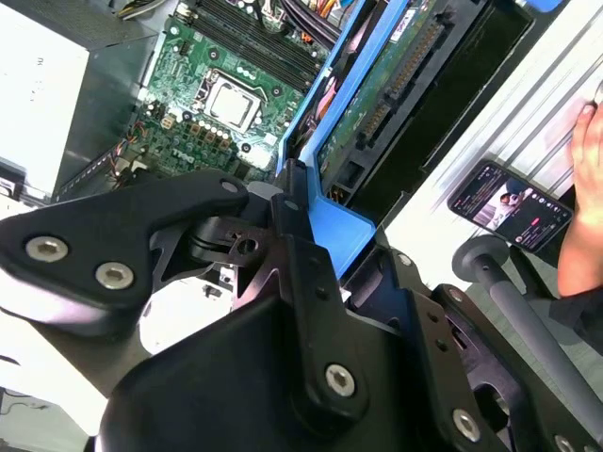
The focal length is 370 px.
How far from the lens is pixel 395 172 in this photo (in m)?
0.13

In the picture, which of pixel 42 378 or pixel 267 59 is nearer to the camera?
pixel 42 378

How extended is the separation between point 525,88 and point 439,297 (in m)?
0.41

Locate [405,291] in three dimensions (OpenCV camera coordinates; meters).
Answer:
(0.029, 0.019, 0.105)

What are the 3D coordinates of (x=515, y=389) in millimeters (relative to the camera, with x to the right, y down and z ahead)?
(53, 41, 90)

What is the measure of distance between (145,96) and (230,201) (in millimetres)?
366

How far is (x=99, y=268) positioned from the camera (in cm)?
6.7

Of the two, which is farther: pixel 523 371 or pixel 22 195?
pixel 22 195

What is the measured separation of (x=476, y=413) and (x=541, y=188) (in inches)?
20.09

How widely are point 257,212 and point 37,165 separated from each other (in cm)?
27.4

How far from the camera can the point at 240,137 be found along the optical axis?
1.418 ft

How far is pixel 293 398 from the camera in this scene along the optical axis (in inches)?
2.50

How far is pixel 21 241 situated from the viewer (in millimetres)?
64

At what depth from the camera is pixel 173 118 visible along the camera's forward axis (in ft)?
1.38

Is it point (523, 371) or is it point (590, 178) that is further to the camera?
point (590, 178)

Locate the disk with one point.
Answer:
(377, 94)

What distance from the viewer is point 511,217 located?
496 millimetres

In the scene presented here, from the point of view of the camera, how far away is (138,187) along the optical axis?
0.09 metres
